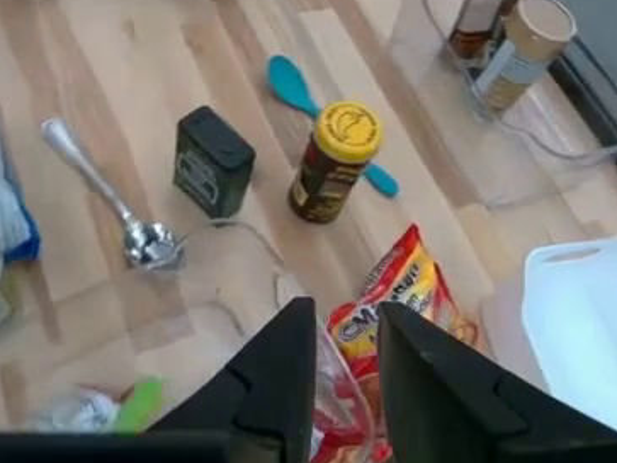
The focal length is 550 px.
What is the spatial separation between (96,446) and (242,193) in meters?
0.409

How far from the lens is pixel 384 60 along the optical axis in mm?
599

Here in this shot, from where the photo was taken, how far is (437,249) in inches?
19.80

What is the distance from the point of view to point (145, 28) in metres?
0.538

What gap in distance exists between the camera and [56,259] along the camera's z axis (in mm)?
412

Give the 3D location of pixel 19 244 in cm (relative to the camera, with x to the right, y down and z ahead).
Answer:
(-20.2, 0.9, 38.1)

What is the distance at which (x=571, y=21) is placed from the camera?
1.679ft

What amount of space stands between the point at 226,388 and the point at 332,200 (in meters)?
0.385

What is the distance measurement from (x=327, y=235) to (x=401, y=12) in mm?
313

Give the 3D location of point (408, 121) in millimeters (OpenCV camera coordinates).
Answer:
(102, -112, 566)

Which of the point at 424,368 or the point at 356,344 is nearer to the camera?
the point at 424,368

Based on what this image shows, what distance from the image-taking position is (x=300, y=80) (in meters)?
0.548

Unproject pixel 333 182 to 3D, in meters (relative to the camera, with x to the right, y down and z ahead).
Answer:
(0.020, -0.037, 0.427)

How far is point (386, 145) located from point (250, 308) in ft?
0.721

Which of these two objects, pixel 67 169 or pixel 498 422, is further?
pixel 67 169

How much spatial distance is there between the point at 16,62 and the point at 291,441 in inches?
20.47

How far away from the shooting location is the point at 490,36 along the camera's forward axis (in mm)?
585

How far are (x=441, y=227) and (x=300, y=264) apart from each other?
0.144 metres

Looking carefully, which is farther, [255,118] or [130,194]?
[255,118]

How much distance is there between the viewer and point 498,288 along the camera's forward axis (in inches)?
18.07

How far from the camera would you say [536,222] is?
547 millimetres

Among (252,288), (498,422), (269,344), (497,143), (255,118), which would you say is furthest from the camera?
(497,143)

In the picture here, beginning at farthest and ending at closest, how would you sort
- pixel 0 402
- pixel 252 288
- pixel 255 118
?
pixel 255 118
pixel 252 288
pixel 0 402
